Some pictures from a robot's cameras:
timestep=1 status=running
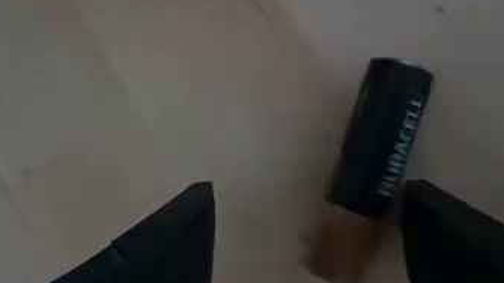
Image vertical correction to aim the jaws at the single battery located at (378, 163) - Up.
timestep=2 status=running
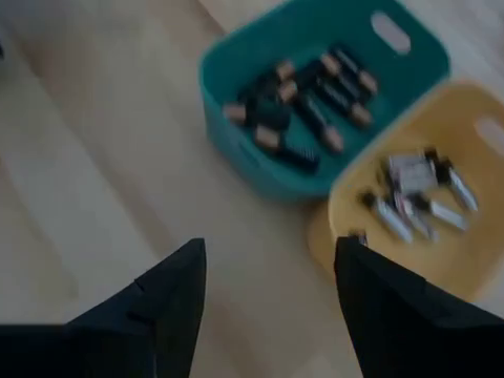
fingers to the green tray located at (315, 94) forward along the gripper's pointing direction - 173 mm.
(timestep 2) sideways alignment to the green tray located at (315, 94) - 52 mm to the right.
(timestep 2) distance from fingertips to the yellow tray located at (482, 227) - 210 mm.
